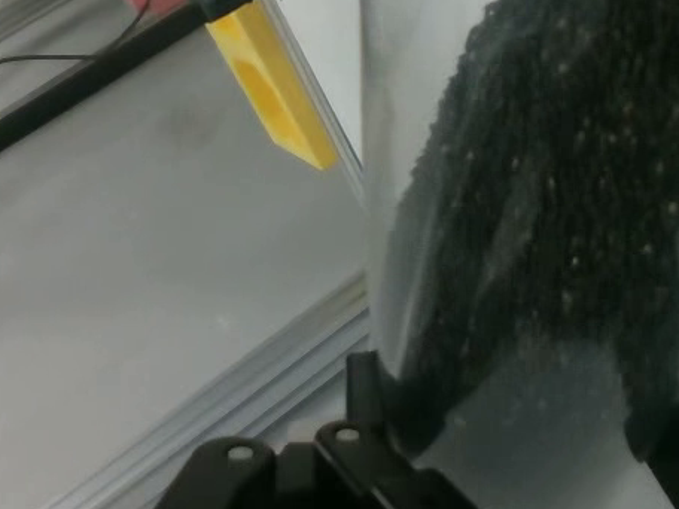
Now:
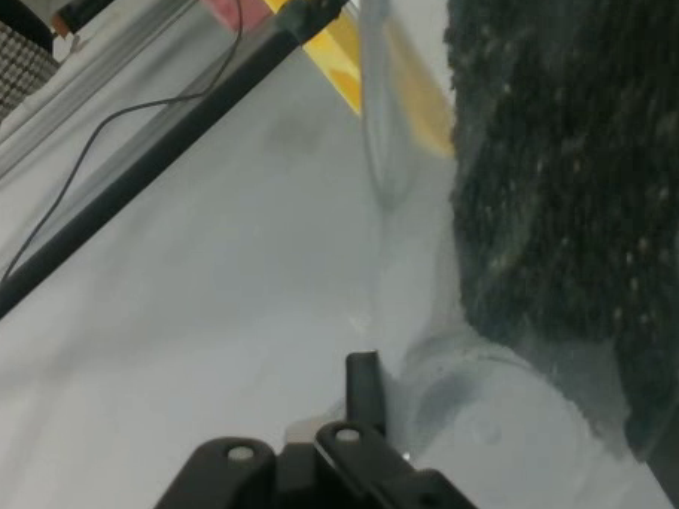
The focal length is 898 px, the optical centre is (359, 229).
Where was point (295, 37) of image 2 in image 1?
[204, 13]
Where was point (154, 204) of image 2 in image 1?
[26, 175]
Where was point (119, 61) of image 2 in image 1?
[13, 26]
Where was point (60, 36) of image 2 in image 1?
out of view
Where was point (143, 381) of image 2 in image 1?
out of view
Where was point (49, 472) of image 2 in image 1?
out of view
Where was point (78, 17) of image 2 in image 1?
out of view
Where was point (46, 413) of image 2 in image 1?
out of view
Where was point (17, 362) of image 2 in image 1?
out of view
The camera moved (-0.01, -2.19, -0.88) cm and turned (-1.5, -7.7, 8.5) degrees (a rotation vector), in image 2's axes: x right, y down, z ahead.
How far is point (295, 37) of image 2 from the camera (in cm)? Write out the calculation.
Match in image 1: (204, 13)
Lens distortion: small
With the camera's turn undone = (204, 13) rotated by (1.5, 7.7, -8.5) degrees = (294, 8)
Parallax in y = 8 − 37 = -29 px
Pixels from centre = 8 − 229 = -221 px
Depth = (focal length × move down − pixels from centre × move ahead) / parallax = (898 × (-2.19) − (-221) × (-0.88)) / (-29) = (-1966.62 − 194.48) / (-29) = -2161.1 / (-29) = 74.5 cm
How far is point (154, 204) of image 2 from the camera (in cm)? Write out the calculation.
Match in image 1: (26, 175)
Lens distortion: small
With the camera's turn undone = (26, 175) rotated by (1.5, 7.7, -8.5) degrees = (151, 193)
Parallax in y = 193 − 204 = -11 px
Pixels from centre = 193 − 229 = -36 px
Depth = (focal length × move down − pixels from centre × move ahead) / parallax = (898 × (-2.19) − (-36) × (-0.88)) / (-11) = (-1966.62 − 31.68) / (-11) = -1998.3 / (-11) = 181.7 cm
